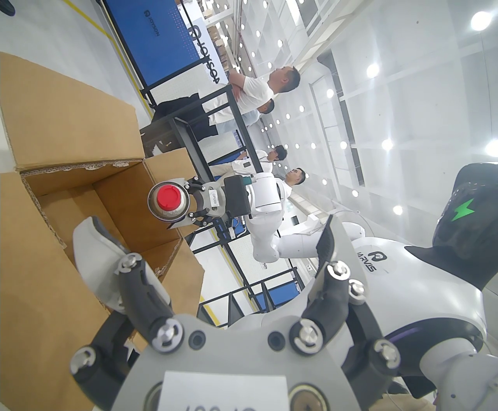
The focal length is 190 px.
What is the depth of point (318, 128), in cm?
584.8
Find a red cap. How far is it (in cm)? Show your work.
Pixel: (168, 194)
Endpoints: (169, 184), (169, 211)
Apparent size = 211 - 184 = 27 px
Actual size ≈ 3.9 cm
Distance = focal length * actual size / apparent size = 190 * 3.9 / 27 = 27.4 cm
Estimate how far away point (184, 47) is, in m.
2.498
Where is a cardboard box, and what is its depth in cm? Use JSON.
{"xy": [75, 141], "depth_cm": 24.3}
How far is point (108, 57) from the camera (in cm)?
206.4
